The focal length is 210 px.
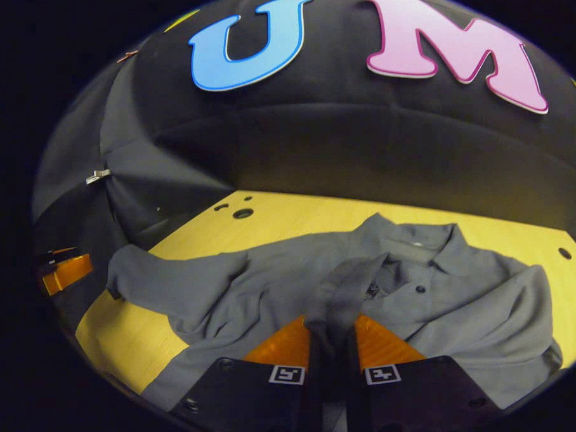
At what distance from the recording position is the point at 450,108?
219 millimetres

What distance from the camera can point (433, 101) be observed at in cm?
22.6

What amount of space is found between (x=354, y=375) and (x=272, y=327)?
7.34 inches

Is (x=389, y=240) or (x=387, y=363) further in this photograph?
(x=389, y=240)

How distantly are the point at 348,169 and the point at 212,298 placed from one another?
1.263 ft

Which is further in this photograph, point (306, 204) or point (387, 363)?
point (306, 204)

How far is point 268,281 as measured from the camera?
11.35 inches

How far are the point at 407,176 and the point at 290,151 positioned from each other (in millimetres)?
262

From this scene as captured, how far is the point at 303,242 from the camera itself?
350mm

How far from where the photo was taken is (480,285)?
0.571 feet

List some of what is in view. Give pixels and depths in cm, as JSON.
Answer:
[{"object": "wooden table", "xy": [305, 214], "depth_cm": 46.1}, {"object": "grey collared shirt", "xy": [470, 297], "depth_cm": 16.8}]

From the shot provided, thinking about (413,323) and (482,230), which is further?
(482,230)

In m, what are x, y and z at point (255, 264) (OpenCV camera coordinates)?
(-0.056, 0.089, 0.324)

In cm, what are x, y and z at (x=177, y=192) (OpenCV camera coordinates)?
(-35.3, -8.6, 57.3)

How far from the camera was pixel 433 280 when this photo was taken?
8.83 inches

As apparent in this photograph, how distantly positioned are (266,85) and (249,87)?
3.9 cm

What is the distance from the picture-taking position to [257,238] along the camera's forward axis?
0.409m

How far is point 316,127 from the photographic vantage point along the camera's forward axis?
365 millimetres
